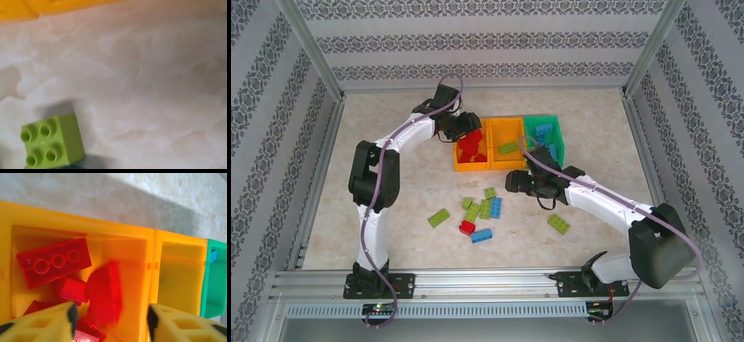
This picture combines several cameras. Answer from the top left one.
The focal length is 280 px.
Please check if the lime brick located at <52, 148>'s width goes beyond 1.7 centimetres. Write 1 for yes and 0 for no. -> 1
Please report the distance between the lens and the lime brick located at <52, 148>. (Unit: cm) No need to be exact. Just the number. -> 17
